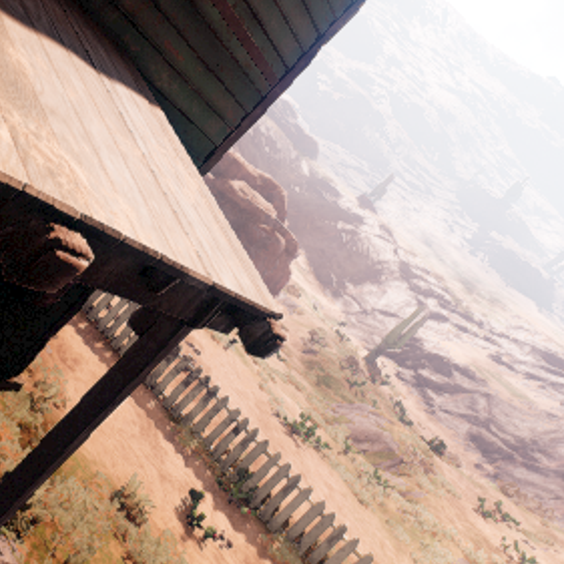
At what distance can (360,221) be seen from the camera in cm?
6338

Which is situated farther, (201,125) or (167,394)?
(167,394)

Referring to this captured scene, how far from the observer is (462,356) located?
50654 millimetres

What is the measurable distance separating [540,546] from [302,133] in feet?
169

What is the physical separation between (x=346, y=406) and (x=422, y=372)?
2316cm

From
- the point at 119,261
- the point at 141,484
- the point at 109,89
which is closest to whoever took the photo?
the point at 119,261

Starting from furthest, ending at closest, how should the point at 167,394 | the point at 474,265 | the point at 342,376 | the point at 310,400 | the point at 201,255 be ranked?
the point at 474,265 > the point at 342,376 > the point at 310,400 > the point at 167,394 > the point at 201,255

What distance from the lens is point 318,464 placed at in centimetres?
1684

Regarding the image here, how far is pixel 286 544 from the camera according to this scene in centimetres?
1136

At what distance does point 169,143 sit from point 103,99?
869mm

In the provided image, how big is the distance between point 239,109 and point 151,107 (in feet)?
6.93

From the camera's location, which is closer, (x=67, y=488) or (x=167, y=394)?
(x=67, y=488)

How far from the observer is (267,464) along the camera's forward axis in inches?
465

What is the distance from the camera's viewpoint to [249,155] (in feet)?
200

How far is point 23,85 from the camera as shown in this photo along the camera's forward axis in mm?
1940

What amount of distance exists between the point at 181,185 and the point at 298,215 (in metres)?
58.2

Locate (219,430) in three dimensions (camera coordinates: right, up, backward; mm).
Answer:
(-1212, -2607, -12009)

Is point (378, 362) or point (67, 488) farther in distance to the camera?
point (378, 362)

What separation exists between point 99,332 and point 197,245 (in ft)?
33.9

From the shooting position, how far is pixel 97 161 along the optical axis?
7.22ft

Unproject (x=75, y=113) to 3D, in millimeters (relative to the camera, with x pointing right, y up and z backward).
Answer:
(-788, 647, -2299)

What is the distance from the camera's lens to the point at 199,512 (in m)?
10.1

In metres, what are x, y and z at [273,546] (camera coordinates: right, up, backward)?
(-0.26, -4.20, -11.21)
